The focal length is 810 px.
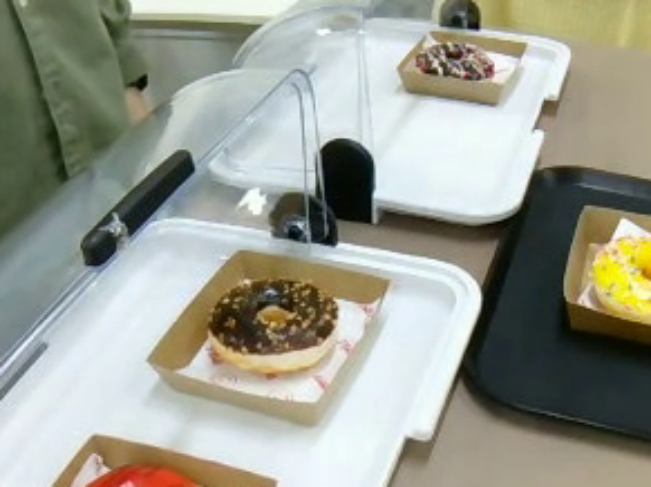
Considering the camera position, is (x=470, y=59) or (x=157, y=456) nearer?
(x=157, y=456)

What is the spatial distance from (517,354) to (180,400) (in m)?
0.248

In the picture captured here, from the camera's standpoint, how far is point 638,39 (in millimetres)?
1865

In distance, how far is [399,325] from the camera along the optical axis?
0.605 metres

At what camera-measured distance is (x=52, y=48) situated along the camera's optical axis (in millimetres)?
647

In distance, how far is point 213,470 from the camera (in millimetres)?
466

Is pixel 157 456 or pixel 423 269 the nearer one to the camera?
pixel 157 456

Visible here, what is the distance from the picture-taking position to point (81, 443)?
0.524m

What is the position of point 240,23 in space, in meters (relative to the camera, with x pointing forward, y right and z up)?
(1.282, -0.137, 0.361)

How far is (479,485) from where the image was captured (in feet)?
1.578

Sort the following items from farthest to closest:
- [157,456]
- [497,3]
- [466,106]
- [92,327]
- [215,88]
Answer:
[497,3] → [466,106] → [92,327] → [215,88] → [157,456]

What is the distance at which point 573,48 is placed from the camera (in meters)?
1.103

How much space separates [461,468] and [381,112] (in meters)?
0.524

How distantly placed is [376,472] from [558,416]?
0.132 m

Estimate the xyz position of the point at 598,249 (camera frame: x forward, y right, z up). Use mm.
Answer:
(671, 235, 0)

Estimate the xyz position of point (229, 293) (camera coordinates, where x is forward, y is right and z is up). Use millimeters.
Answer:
(612, -73, -37)

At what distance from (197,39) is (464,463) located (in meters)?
1.026

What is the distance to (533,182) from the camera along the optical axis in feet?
2.542

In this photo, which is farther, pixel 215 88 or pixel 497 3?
pixel 497 3

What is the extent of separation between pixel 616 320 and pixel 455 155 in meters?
0.308

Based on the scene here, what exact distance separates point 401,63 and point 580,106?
0.717 feet

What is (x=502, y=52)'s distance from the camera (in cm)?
103.9

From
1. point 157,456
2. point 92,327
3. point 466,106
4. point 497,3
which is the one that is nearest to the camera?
point 157,456
